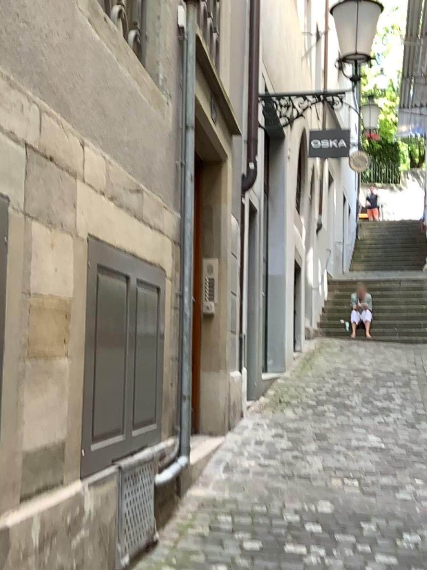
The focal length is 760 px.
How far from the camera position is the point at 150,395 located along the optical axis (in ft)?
11.9

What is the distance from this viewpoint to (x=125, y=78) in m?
3.27

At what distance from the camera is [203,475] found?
4.62 metres

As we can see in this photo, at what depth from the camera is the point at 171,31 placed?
428 cm

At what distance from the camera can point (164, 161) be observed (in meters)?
3.92

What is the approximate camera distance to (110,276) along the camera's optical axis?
307 centimetres

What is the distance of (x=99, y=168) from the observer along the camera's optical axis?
115 inches

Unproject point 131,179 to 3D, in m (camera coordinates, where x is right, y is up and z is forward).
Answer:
(-0.35, 0.46, 3.34)

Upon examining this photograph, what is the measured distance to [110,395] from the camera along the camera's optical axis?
3.05 m

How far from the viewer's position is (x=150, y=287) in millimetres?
3679

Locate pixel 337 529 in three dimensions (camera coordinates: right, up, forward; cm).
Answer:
(61, -121, 374)

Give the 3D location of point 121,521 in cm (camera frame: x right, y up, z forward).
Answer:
(-37, -95, 307)
